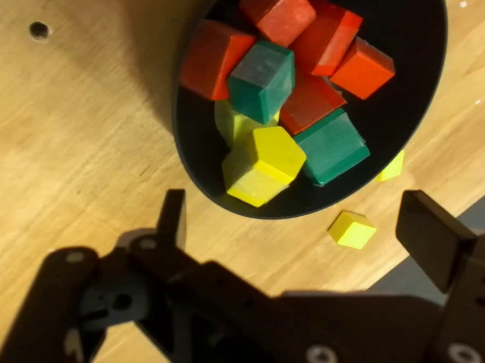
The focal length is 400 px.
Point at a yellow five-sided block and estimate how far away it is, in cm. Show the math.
Position in the image: (265, 159)
Edge pixels: (230, 195), (292, 137)
Span in the image = √((292 − 230)² + (195 − 137)²) = 85 px
True span ≈ 5.3 cm
Distance from the camera = focal length × true span / span in the image = 400 × 5.3 / 85 = 24.9 cm
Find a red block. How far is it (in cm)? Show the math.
Position in the image: (220, 46)
Edge pixels: (198, 94), (230, 27)
Span in the image = √((230 − 198)² + (94 − 27)²) = 74 px
True span ≈ 4.0 cm
Distance from the camera = focal length × true span / span in the image = 400 × 4.0 / 74 = 21.6 cm
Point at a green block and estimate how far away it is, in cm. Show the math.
Position in the image: (330, 142)
Edge pixels: (314, 124), (344, 172)
Span in the image = √((344 − 314)² + (172 − 124)²) = 57 px
True span ≈ 3.7 cm
Distance from the camera = focal length × true span / span in the image = 400 × 3.7 / 57 = 26.0 cm
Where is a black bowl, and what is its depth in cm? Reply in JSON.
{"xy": [397, 2], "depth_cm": 24.5}
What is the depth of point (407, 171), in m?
0.392
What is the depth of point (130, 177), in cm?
28.4
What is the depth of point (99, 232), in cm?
30.0
